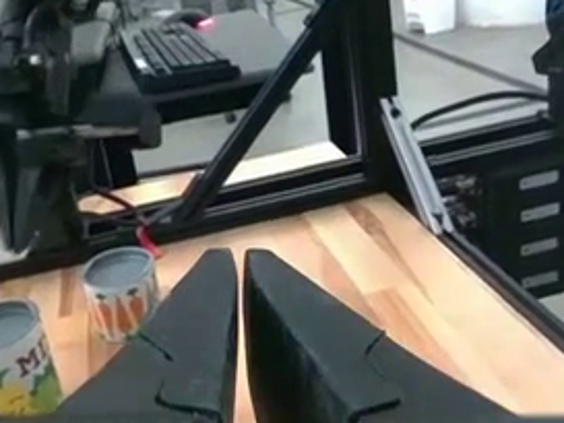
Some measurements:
What is the depth value of the point at (346, 137) in centimetres? Format: JSON Answer: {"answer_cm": 82.7}
Please give distance of the point at (346, 137) from the keyboard seen at (203, 52). (in centimetres) Format: JSON Answer: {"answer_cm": 40.2}
What's the range from the camera to the keyboard seen at (203, 52) in centimetres? Format: JSON Answer: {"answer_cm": 111.9}
Distance of the point at (236, 312) from the lens in centimetres? Format: JSON Answer: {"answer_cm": 8.4}
